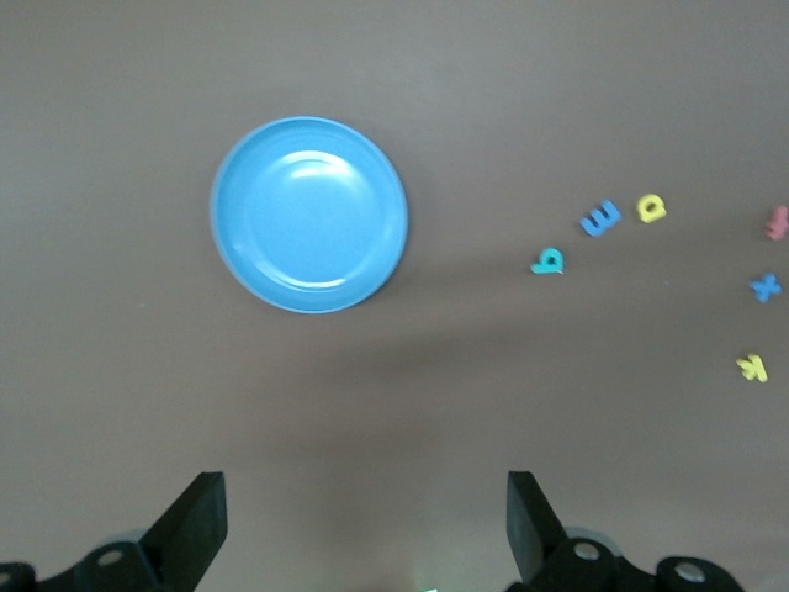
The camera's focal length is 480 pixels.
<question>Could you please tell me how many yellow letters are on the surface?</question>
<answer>Two yellow letters.</answer>
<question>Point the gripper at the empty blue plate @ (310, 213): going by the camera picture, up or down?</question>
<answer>up</answer>
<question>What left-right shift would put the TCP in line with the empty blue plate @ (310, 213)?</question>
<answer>0.082 meters to the left</answer>
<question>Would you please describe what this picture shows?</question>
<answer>A round blue plate lies on a plain grey-brown surface with a scattering of small colourful letters to its right, and two black gripper fingers reach in from the bottom edge.</answer>
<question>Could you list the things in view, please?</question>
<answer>A blue plate, several small colourful letters, and two black gripper fingers on a grey-brown surface.</answer>
